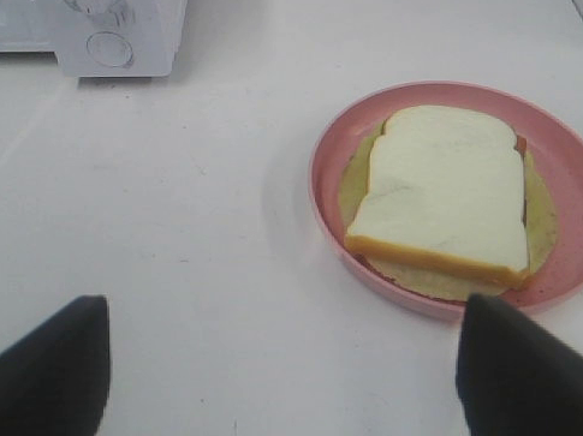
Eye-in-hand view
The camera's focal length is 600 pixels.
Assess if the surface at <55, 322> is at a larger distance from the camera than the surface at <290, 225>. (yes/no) no
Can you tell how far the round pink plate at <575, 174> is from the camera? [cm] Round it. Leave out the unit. 45
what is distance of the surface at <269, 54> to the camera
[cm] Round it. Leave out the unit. 56
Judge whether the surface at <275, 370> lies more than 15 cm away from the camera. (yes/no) yes
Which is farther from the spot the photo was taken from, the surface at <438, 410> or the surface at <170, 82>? surface at <170, 82>
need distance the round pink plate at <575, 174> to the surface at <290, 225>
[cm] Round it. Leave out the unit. 21
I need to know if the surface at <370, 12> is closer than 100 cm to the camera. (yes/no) yes
